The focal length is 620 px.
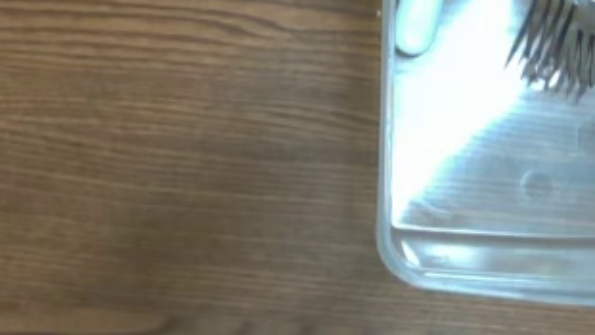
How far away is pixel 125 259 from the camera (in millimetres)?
318

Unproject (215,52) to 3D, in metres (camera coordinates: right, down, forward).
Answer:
(-0.041, -0.058, 0.319)

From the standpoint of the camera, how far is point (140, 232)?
12.53 inches

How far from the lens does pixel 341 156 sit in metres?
0.315

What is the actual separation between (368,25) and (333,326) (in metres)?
0.154

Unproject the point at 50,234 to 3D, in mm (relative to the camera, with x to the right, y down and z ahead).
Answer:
(-124, 34, 320)

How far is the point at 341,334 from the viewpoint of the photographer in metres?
0.313

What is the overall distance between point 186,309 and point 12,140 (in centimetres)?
12.2

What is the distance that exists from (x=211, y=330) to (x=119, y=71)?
0.138 metres

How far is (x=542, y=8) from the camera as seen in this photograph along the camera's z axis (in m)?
0.312

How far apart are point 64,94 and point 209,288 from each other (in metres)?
0.122

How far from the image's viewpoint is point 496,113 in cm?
31.3

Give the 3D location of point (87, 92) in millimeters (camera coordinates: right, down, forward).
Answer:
(-106, -37, 321)

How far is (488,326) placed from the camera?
0.311m

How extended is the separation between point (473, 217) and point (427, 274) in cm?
9.9

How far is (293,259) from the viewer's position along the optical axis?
315 mm

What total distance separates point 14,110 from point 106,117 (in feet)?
0.152

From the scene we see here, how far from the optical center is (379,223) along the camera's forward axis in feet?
1.004
